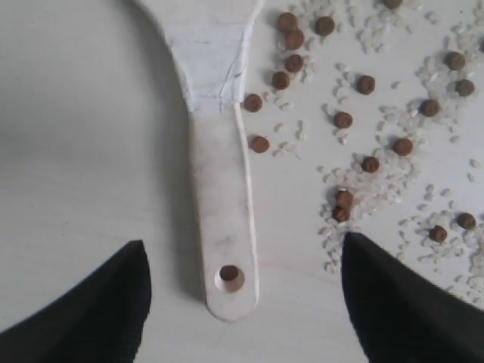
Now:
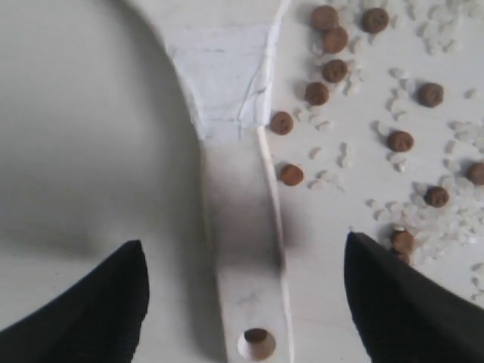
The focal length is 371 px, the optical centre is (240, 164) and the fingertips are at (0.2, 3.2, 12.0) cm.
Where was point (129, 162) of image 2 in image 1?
[130, 129]
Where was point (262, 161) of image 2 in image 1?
[238, 130]
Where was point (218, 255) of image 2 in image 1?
[201, 204]
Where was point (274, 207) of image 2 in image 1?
[245, 167]
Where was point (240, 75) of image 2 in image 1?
[222, 62]
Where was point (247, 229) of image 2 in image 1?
[224, 184]
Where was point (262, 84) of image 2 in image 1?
[239, 69]
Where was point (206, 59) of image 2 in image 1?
[196, 48]
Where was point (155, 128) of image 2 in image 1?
[153, 102]
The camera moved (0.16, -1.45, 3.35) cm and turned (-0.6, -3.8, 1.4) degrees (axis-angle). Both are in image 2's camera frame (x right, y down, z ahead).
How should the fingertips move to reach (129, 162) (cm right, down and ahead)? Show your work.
In image 1: (130, 129)
Lens distortion: small
With the camera's turn undone = (130, 129) rotated by (0.6, 3.8, -1.4) degrees = (155, 128)
Disparity in y = 128 - 162 = -34 px
Pixels from centre = 128 - 164 = -36 px
Depth = (focal length * move down - pixels from centre * move ahead) / disparity = (371 * (-1.45) - (-36) * 3.35) / (-34) = (-537.95 - (-120.6)) / (-34) = -417.35 / (-34) = 12.3 cm
Right of the camera = (x - centre x) * depth / focal length = (129 - 240) * 12.3 / 371 = -3.7 cm
Down from the camera = (y - centre y) * depth / focal length = (162 - 164) * 12.3 / 371 = -0.1 cm
From the fingertips = (right, down, depth) - fingertips = (-3.7, -0.1, 12.3) - (0.2, 3.2, 12.0) = (-3.9, -3.3, 0.3) cm
Would the fingertips close on that exact spot? no
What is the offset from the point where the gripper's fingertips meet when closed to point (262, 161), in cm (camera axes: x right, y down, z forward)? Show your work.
In image 1: (238, 130)
Lens distortion: small
With the camera's turn undone = (238, 130) rotated by (0.6, 3.8, -1.4) degrees = (262, 126)
Disparity in y = 126 - 161 = -35 px
Pixels from centre = 126 - 164 = -38 px
Depth = (focal length * move down - pixels from centre * move ahead) / disparity = (371 * (-1.45) - (-38) * 3.35) / (-35) = (-537.95 - (-127.3)) / (-35) = -410.65 / (-35) = 11.7 cm
Right of the camera = (x - centre x) * depth / focal length = (262 - 240) * 11.7 / 371 = 0.7 cm
Down from the camera = (y - centre y) * depth / focal length = (161 - 164) * 11.7 / 371 = -0.1 cm
From the fingertips = (right, down, depth) - fingertips = (0.7, -0.1, 11.7) - (0.2, 3.2, 12.0) = (0.5, -3.3, -0.3) cm
Would the fingertips close on that exact spot? no
